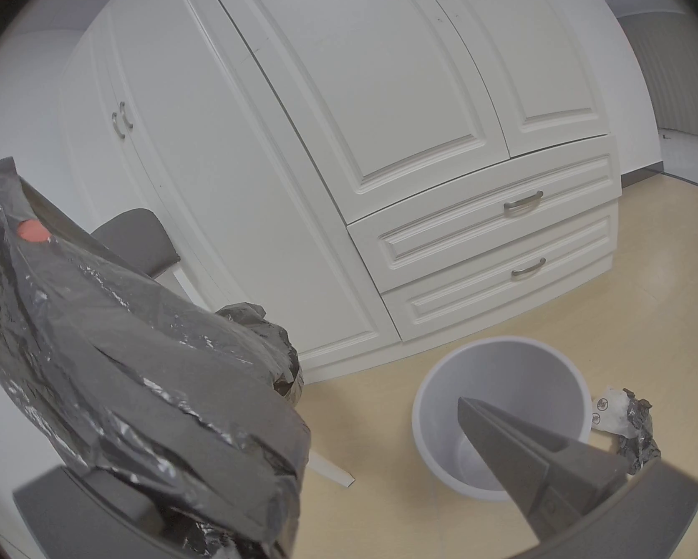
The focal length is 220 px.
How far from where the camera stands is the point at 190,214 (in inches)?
18.53

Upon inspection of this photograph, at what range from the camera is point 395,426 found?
18.19 inches

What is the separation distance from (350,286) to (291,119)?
39.6cm

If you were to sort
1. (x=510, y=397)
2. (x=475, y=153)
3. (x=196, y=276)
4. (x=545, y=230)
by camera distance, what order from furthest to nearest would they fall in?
(x=196, y=276) → (x=545, y=230) → (x=475, y=153) → (x=510, y=397)

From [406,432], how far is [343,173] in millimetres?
601

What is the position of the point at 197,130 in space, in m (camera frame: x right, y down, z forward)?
(-0.345, -0.347, 0.381)

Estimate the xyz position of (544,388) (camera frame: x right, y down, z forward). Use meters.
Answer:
(0.298, 0.160, 0.230)

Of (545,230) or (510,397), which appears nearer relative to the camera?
(510,397)

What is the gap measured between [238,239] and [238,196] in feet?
0.34

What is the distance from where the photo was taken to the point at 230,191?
0.45 metres

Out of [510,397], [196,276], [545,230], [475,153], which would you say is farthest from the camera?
[196,276]

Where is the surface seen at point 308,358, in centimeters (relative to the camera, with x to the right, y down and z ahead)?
(-13.1, 25.1, 66.0)

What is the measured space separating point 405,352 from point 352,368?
18.5 cm

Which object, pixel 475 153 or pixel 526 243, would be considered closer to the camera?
pixel 475 153

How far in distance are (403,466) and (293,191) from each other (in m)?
0.64

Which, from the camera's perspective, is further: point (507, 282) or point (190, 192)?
point (507, 282)

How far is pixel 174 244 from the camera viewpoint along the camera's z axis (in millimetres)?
508

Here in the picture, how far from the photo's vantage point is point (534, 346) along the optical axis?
0.785 feet

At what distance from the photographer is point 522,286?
49.8cm

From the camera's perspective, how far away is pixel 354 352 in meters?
0.64

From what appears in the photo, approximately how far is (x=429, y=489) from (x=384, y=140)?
701 millimetres

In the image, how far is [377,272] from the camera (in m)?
0.51

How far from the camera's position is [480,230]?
1.445ft
